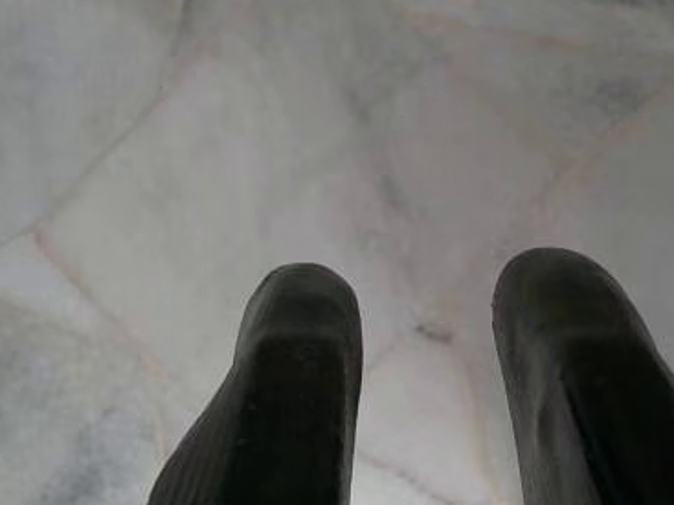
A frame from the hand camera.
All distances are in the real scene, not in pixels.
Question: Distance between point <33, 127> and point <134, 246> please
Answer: They're about 0.155 m apart.

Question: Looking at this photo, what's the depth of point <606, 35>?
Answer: It's 0.624 m away.

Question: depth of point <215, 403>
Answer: Looks like 0.072 m.

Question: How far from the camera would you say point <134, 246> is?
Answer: About 0.700 m.

